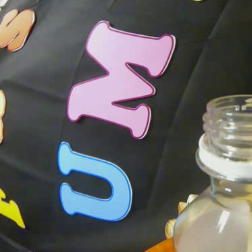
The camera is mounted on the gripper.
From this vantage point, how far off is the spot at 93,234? 82.6 centimetres
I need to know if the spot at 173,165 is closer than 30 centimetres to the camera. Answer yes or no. no
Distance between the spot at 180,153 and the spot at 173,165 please 5.0 centimetres
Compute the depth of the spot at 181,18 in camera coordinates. 61.9 centimetres
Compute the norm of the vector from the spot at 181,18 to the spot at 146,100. 31.4 centimetres
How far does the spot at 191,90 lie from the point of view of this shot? 63.4 centimetres
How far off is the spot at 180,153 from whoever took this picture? 66.9 centimetres
